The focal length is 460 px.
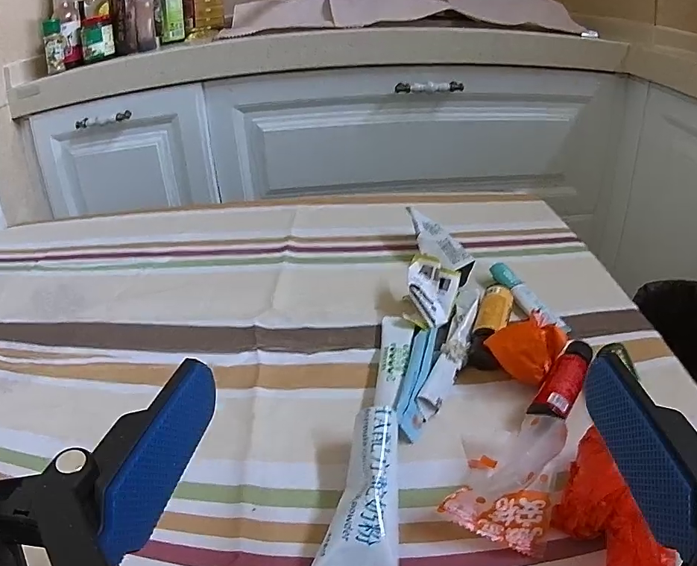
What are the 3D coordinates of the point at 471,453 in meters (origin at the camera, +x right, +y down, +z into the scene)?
(0.065, 0.095, 0.233)

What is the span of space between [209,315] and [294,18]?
63.8 centimetres

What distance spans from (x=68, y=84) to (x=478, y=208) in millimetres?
726

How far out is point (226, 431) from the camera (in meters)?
0.26

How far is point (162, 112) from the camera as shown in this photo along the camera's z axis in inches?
27.85

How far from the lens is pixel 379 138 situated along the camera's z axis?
2.510 ft

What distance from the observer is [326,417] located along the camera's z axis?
263mm

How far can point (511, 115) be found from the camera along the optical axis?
0.75 metres

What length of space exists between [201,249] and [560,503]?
0.38 meters

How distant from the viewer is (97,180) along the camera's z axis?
769 mm

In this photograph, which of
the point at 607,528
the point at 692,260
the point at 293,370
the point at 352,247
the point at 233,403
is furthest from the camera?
the point at 692,260

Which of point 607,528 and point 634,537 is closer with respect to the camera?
point 634,537

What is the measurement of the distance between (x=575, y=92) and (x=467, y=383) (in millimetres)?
694

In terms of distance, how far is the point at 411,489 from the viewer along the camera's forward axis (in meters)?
0.22

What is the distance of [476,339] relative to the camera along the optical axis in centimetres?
28.9

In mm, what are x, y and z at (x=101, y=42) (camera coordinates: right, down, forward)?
(-472, -422, 670)

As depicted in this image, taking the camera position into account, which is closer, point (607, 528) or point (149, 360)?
point (607, 528)
